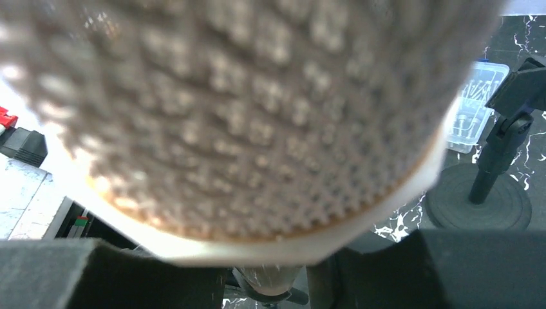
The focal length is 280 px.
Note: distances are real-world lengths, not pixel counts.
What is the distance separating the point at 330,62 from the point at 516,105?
0.208 meters

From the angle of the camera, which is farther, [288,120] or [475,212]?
[475,212]

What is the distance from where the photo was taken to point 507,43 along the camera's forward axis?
1.477ft

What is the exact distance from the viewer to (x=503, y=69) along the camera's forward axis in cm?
38.7

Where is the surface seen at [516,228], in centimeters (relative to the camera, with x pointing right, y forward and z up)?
(28.1, 31.8, -8.2)

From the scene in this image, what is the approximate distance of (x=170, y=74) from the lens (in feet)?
0.131

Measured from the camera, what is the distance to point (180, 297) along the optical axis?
2.14 inches

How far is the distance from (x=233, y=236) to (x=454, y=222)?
0.376m

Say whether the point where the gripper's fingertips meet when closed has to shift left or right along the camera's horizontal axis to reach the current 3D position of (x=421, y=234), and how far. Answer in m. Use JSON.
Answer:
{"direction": "right", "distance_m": 0.020}

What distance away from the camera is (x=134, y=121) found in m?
0.043

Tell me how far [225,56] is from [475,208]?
1.320 ft

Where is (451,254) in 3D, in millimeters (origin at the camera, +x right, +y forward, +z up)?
(21, 32, -11)

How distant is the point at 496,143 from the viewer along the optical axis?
0.232 m

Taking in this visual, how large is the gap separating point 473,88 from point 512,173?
12.8 centimetres

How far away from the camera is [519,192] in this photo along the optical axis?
33.9cm

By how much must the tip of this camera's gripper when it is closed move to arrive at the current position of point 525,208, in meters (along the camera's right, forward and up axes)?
(0.302, 0.180, -0.042)

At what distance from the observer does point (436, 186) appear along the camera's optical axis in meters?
0.374

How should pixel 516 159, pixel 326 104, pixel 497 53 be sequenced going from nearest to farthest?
pixel 326 104
pixel 516 159
pixel 497 53

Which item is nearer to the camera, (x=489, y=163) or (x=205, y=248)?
(x=205, y=248)

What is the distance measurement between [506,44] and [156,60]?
597 mm

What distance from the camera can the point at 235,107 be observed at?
0.043m

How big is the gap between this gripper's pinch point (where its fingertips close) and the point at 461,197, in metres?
0.317

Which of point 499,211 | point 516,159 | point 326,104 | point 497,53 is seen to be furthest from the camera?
point 497,53

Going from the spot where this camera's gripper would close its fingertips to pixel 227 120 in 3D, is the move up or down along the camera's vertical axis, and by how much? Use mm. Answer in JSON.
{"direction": "up", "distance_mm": 25}

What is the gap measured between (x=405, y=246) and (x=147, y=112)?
4.0 cm

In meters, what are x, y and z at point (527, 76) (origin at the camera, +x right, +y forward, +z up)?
(0.153, 0.166, 0.048)
